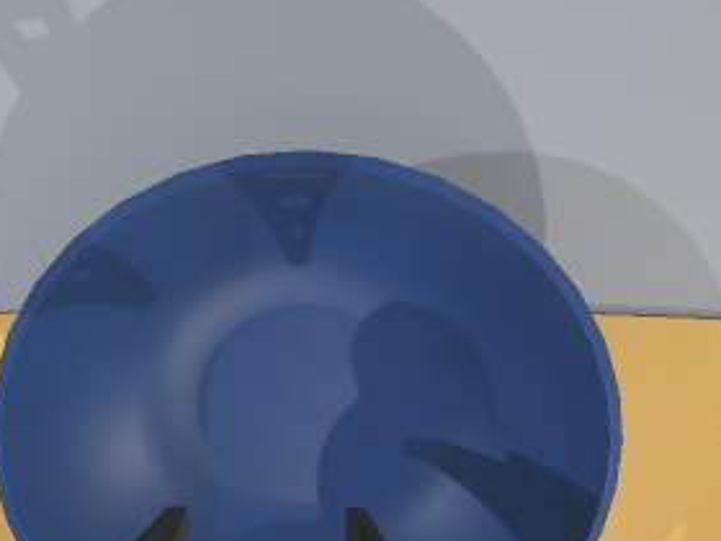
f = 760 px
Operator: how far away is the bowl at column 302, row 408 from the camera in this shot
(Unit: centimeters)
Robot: 20cm
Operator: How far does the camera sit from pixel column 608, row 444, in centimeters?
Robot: 16cm
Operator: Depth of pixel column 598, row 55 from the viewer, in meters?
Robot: 0.18m
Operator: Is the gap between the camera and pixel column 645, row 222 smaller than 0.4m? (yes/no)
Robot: Yes
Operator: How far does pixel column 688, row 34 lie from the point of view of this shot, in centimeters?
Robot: 18cm
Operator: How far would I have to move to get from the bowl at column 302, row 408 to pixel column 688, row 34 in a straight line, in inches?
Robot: 6in
